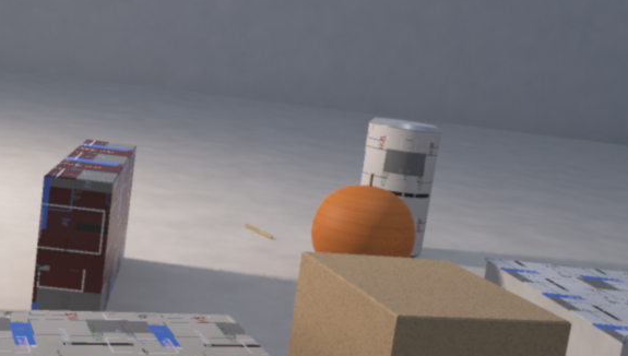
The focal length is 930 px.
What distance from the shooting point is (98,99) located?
7.457ft

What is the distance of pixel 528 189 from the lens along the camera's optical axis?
161.1 cm

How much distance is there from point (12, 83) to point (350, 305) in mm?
2202

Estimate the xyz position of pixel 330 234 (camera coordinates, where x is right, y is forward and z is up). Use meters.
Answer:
(0.012, 0.706, -0.043)

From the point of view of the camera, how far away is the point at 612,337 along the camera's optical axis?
562 mm

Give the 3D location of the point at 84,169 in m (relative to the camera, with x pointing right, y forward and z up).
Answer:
(-0.133, 0.537, 0.005)

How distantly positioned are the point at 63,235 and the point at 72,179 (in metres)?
0.03

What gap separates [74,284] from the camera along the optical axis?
0.51 metres

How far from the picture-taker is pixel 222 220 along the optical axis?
36.06 inches

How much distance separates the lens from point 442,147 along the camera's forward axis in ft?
7.53

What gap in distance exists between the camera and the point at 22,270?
62.5 centimetres

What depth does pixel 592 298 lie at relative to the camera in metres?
0.66

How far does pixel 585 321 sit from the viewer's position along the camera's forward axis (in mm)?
593

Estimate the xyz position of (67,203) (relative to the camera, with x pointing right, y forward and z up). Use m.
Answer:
(-0.134, 0.503, -0.014)
